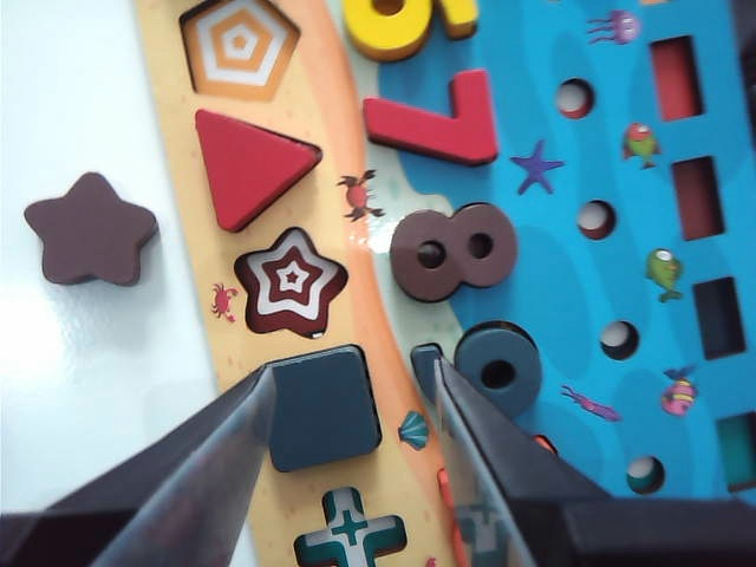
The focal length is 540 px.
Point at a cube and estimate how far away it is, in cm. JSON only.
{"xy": [321, 408], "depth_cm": 15.4}
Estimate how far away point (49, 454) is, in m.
0.15
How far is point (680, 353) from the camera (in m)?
0.16
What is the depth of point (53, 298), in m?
0.15
